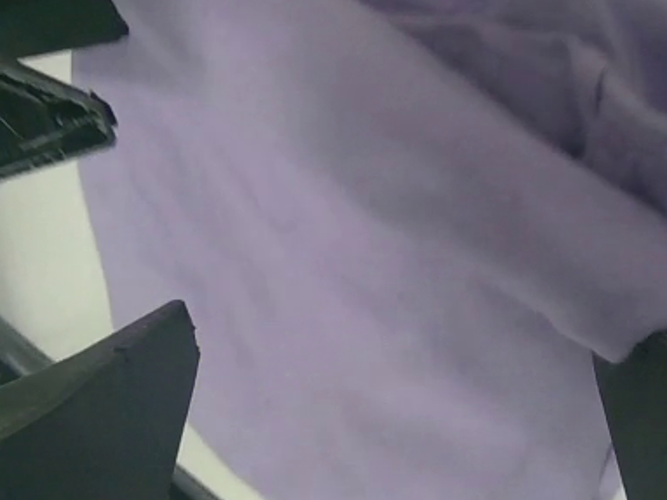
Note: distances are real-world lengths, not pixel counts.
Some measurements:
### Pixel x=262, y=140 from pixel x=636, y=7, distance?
123 millimetres

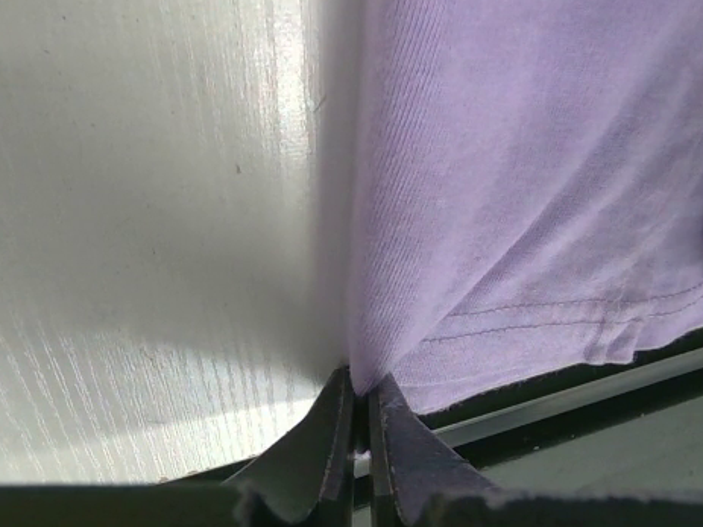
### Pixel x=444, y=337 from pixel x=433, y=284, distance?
23 millimetres

